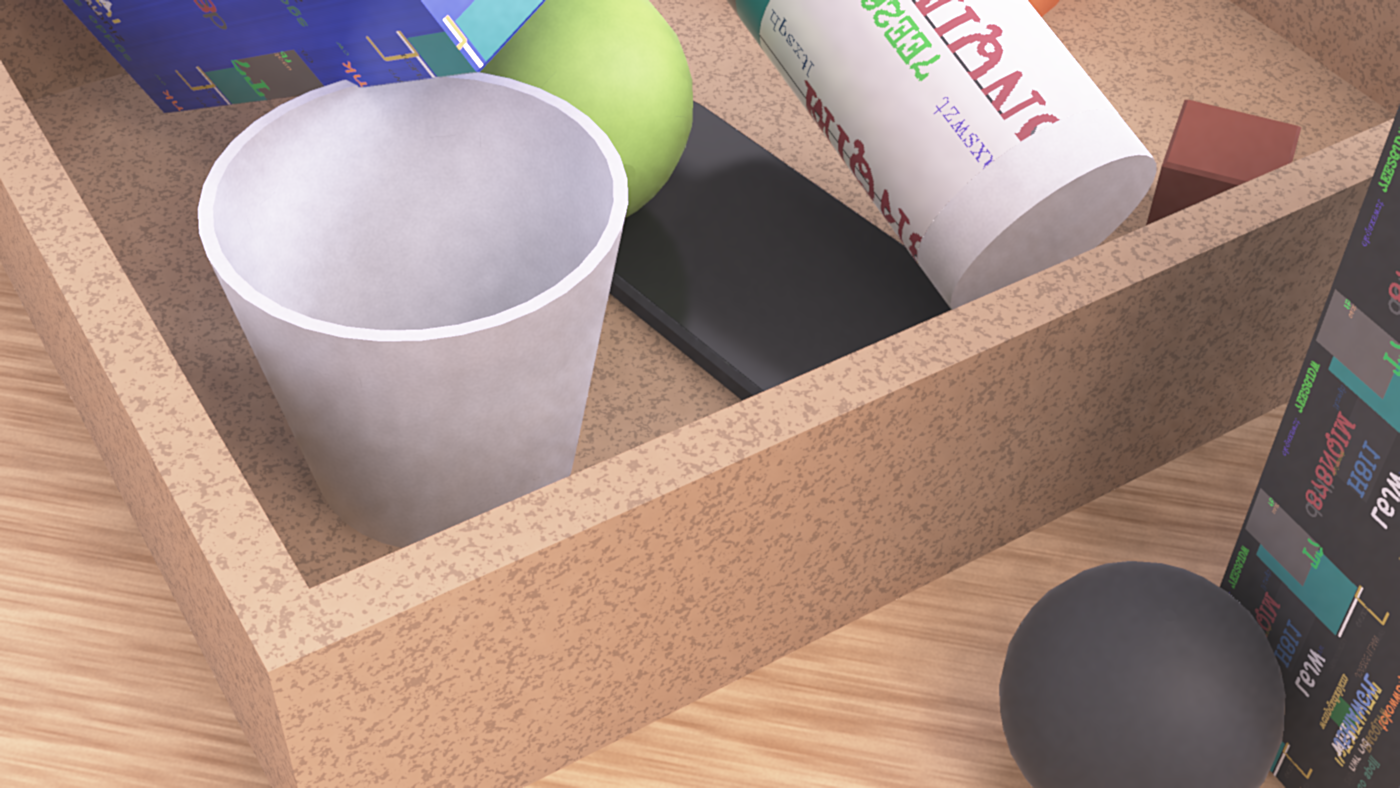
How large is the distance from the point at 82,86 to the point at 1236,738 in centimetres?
39.1

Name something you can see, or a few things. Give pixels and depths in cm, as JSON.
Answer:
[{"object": "cup", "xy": [422, 254], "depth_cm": 44.0}]

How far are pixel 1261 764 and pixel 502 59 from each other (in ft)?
0.786

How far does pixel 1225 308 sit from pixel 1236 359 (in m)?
0.024

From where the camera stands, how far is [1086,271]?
0.385 m

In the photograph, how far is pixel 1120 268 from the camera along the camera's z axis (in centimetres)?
38.6

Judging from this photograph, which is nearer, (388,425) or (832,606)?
(388,425)

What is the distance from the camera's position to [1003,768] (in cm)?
38.4

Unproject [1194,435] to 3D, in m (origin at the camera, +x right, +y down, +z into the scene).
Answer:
(0.124, 0.010, 0.446)

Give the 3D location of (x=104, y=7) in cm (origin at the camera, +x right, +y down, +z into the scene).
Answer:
(-15.6, -10.1, 46.4)

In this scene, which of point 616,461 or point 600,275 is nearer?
point 616,461

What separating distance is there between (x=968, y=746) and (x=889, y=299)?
0.133m

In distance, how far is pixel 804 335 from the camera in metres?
0.461

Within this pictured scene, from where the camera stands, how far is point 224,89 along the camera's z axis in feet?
1.503

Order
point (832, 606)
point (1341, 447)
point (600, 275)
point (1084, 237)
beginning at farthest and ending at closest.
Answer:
1. point (1084, 237)
2. point (832, 606)
3. point (600, 275)
4. point (1341, 447)

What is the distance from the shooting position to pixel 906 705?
0.395 metres

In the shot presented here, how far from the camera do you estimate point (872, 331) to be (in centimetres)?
46.3

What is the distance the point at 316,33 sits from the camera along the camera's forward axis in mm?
401
